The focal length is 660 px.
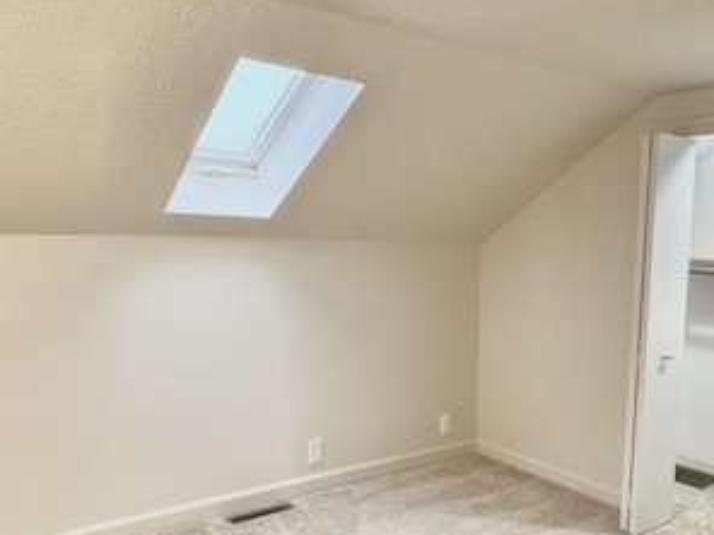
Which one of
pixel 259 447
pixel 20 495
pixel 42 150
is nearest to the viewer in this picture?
pixel 42 150

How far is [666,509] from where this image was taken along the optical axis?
2.88 meters

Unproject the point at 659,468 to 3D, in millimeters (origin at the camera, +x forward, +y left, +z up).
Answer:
(2825, -1323, -882)

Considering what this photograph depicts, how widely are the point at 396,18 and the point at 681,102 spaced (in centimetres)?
151

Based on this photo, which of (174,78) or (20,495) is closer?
(174,78)

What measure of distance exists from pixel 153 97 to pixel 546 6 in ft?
3.87

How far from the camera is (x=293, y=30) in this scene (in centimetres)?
195

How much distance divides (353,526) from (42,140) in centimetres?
197

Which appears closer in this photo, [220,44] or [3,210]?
[220,44]

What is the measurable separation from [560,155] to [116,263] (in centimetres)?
205

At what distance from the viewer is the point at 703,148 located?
3.50 m

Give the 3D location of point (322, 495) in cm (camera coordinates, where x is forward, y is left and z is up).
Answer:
(320, 17, -112)

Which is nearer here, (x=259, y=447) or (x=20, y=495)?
(x=20, y=495)

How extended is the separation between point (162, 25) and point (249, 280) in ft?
4.66

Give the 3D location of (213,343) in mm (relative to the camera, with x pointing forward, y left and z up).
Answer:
(2943, 638, -344)

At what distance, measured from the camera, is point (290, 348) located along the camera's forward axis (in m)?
3.15

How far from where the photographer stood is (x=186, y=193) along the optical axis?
2726 mm

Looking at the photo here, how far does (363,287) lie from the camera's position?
3.35m

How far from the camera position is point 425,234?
345 cm

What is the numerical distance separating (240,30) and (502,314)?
2.31 metres

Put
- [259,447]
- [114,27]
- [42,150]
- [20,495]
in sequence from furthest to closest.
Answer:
[259,447] > [20,495] > [42,150] > [114,27]

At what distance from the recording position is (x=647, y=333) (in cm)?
268

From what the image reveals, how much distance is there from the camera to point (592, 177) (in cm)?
315
